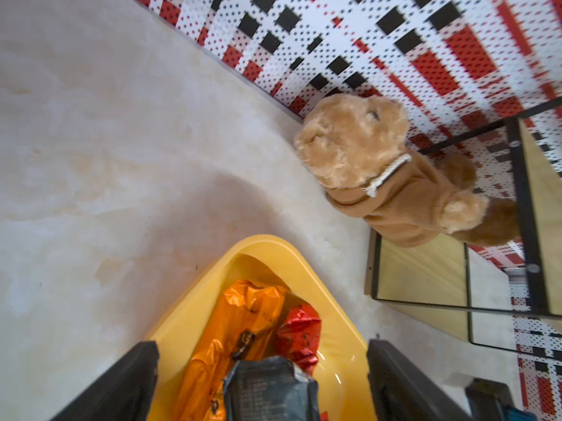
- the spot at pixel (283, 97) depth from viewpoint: 36.1 cm.
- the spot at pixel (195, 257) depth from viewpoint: 23.1 cm.
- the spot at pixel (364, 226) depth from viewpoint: 38.7 cm.
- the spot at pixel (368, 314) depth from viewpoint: 35.6 cm.
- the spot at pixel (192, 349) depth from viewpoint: 21.4 cm.
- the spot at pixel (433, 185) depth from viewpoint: 26.7 cm.
